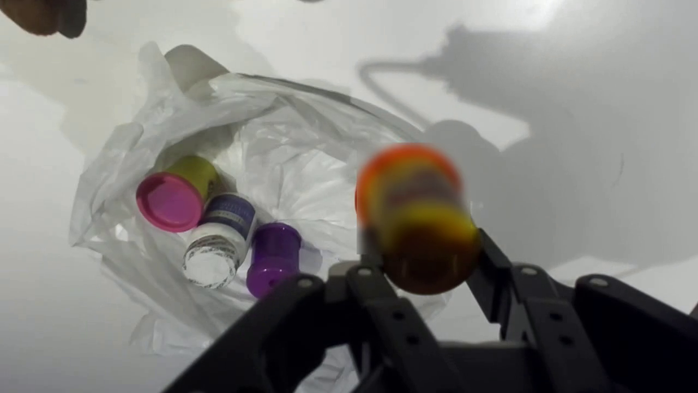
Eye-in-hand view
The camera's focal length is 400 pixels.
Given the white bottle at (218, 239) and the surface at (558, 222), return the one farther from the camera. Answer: The surface at (558, 222), by depth.
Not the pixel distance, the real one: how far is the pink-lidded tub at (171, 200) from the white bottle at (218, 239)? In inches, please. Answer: Straight line: 2.0 in.
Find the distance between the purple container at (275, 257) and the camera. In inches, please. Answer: I'd say 13.2 in.
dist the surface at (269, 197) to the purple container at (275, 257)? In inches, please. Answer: Approximately 2.2 in.
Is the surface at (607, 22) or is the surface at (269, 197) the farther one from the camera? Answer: The surface at (269, 197) is deeper.
